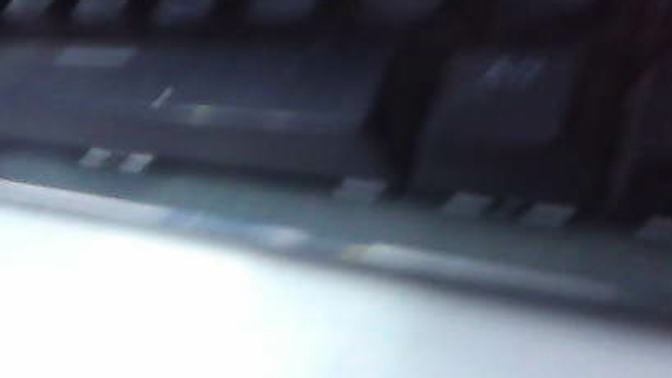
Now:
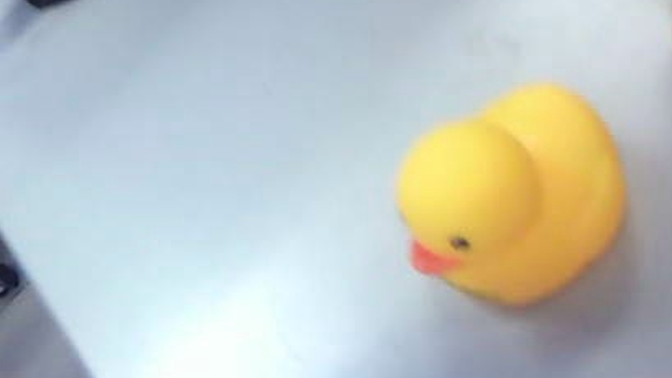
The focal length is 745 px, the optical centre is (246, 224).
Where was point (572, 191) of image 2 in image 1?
out of view
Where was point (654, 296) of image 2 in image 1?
out of view
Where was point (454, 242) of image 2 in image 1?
out of view
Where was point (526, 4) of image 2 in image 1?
out of view
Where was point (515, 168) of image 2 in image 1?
out of view
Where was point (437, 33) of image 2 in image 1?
out of view
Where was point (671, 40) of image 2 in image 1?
out of view
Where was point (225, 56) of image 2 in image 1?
out of view
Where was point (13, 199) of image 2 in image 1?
out of view
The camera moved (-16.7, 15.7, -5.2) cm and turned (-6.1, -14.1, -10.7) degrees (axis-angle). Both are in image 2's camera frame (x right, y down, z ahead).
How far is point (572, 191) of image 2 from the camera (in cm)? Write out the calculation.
Same point in image 1: out of view, so can't triangulate
Estimated depth ≈ 15.3 cm
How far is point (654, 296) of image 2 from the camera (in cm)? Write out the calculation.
Same point in image 1: out of view, so can't triangulate
Estimated depth ≈ 15.7 cm
